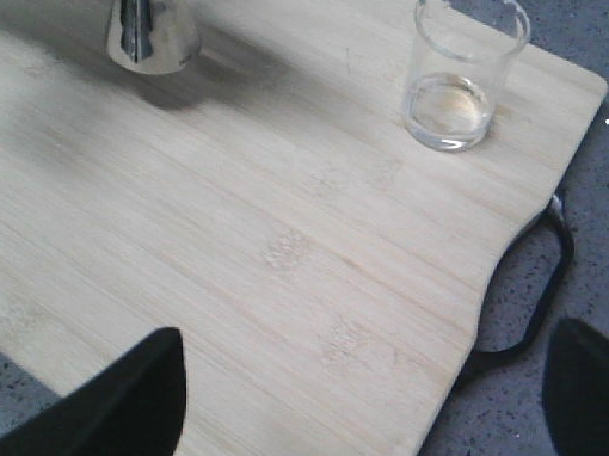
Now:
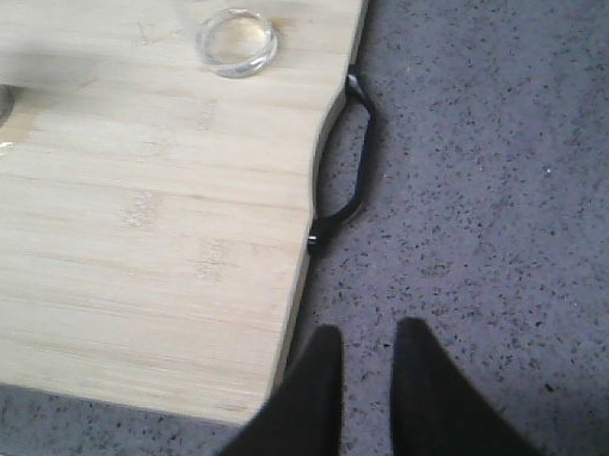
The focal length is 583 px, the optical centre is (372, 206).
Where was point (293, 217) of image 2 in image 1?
[450, 336]
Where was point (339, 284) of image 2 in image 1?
[471, 440]
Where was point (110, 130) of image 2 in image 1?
[280, 148]
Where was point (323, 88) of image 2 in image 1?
[523, 199]
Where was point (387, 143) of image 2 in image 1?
[570, 289]
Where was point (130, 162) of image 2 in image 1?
[289, 192]
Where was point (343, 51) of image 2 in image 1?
[556, 168]
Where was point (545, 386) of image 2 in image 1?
out of view
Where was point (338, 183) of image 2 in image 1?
[501, 311]
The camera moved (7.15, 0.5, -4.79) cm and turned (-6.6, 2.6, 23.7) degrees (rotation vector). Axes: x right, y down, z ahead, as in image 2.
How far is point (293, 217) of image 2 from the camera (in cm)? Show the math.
In image 1: (450, 336)
Lens distortion: small
Corrected for the turn = (450, 336) rotated by (6.6, -2.6, -23.7) degrees = (454, 232)
Shift in x = 454 - 293 = 161 px
Pixels from centre = 454 - 372 = 82 px
Depth = (focal length × move right - pixels from centre × move ahead) / shift = (583 × 7.15 - 82 × (-4.79)) / 161 = (4168.45 - (-392.78)) / 161 = 4561.23 / 161 = 28.3 cm
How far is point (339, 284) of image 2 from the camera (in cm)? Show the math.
In image 1: (471, 440)
Lens distortion: small
Corrected for the turn = (471, 440) rotated by (6.6, -2.6, -23.7) degrees = (510, 314)
Shift in x = 510 - 339 = 171 px
Pixels from centre = 510 - 372 = 138 px
Depth = (focal length × move right - pixels from centre × move ahead) / shift = (583 × 7.15 - 138 × (-4.79)) / 171 = (4168.45 - (-661.02)) / 171 = 4829.47 / 171 = 28.2 cm
